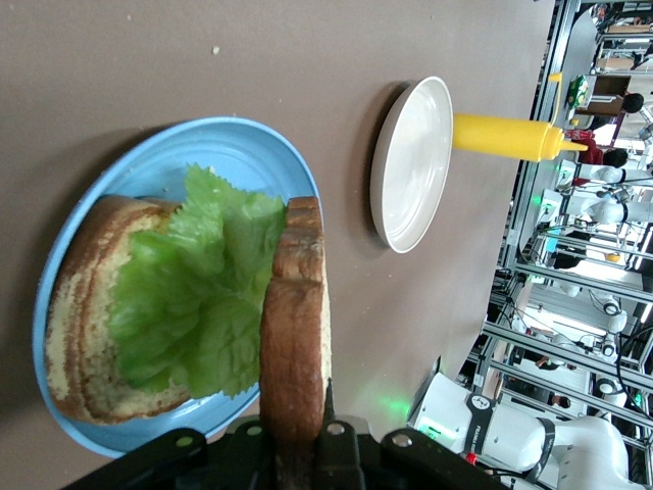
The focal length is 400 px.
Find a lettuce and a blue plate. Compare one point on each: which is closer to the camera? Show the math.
Lettuce: at (189, 291), depth: about 19.0 cm
Blue plate: at (248, 153), depth: about 25.0 cm
Compare the depths: 19.0 < 25.0
Answer: lettuce
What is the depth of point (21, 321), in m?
0.173
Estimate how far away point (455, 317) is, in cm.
103.9
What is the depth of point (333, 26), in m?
0.303
